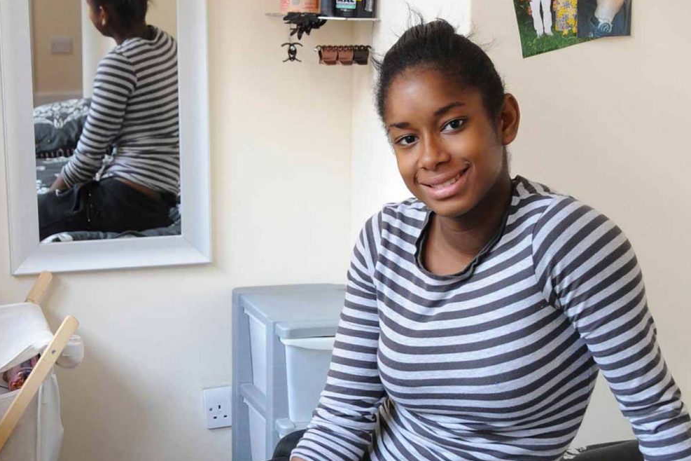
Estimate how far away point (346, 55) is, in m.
2.012
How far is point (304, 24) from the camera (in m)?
1.939
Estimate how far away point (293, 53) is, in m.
2.066
